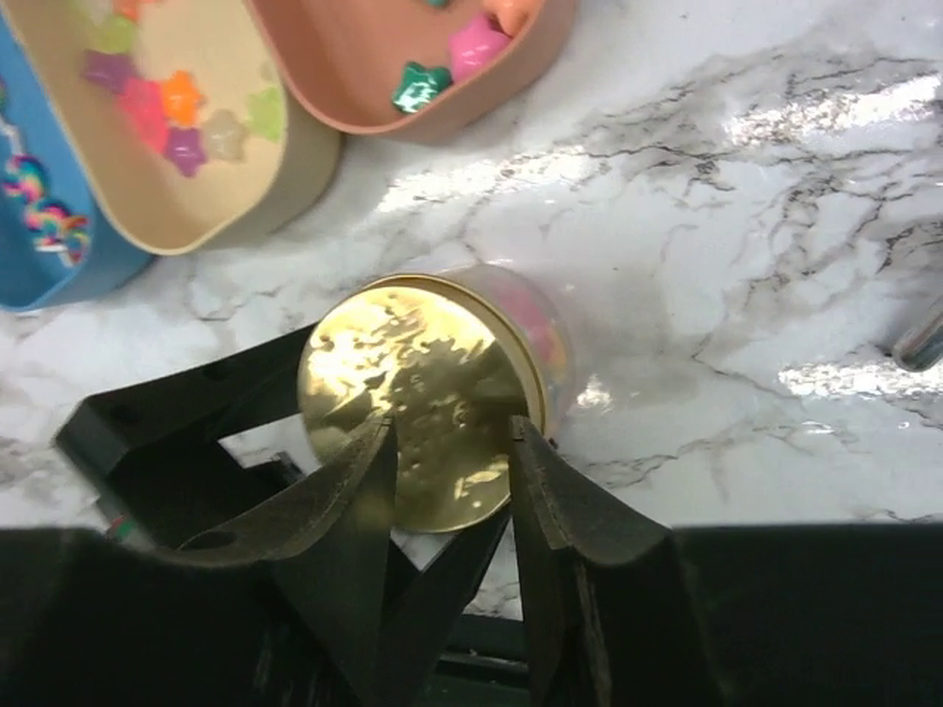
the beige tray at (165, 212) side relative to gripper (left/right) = Left
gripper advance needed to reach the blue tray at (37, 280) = 14 cm
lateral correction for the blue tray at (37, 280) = Left
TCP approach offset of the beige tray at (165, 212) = 13 cm
